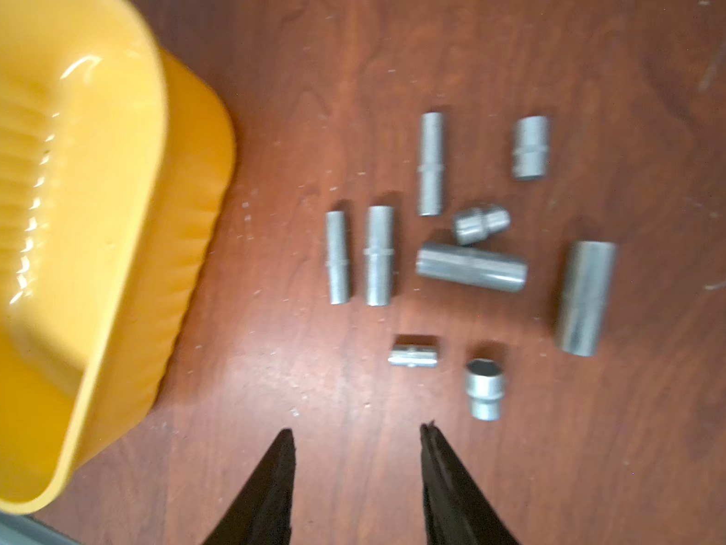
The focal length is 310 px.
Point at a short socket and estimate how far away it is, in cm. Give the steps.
Position in the image: (476, 223)
Edge pixels: (453, 231), (509, 214)
Size in the image = √((509 − 453)² + (231 − 214)²) = 59 px
Physical size ≈ 2.5 cm
Depth = focal length × physical size / size in the image = 310 × 2.5 / 59 = 13.1 cm
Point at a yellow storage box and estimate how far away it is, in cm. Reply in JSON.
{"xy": [87, 146], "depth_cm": 20.3}
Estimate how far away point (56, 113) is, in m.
0.21
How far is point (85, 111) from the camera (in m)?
0.20
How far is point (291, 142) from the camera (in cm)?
17.3
